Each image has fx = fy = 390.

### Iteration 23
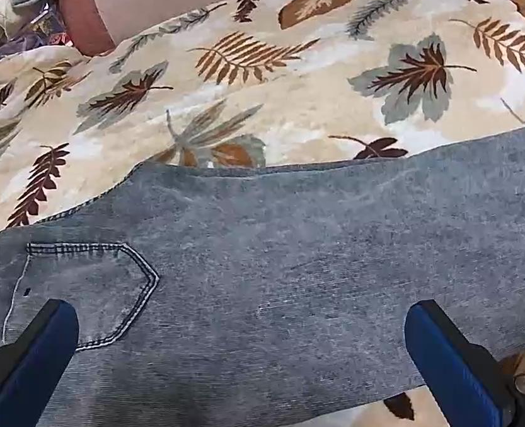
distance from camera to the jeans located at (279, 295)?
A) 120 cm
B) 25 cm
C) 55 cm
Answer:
B)

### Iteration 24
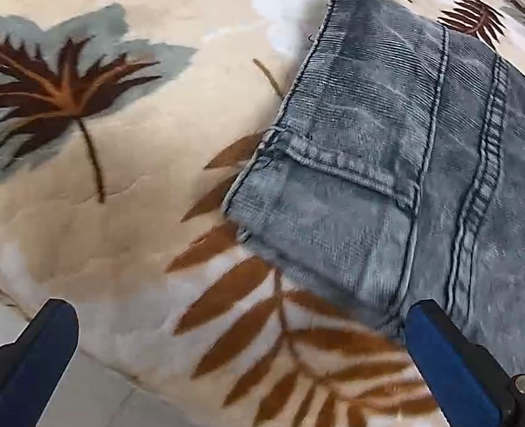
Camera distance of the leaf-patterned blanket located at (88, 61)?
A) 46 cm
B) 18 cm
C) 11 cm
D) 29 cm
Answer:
B)
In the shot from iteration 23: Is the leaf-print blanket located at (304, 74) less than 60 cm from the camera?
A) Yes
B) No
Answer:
A)
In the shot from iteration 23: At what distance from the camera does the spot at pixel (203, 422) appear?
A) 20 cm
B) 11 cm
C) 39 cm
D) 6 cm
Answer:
A)
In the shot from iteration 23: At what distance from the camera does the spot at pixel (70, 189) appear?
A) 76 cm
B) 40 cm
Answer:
B)
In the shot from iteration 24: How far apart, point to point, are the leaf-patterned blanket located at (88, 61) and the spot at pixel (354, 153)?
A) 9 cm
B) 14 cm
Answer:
B)
